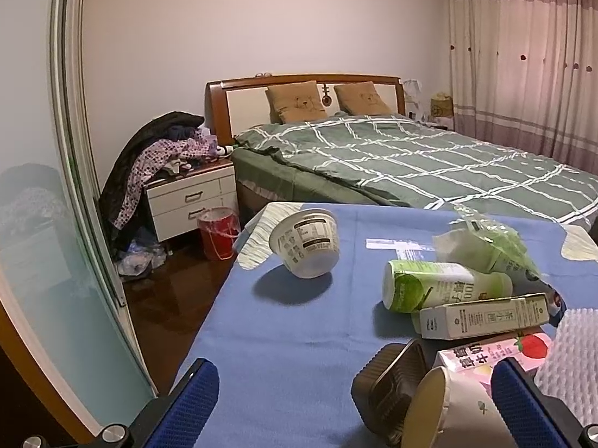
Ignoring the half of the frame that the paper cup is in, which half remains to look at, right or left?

left

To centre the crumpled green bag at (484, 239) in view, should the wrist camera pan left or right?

right

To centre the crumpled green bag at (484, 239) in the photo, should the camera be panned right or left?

right

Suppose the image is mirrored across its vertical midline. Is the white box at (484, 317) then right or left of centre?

left

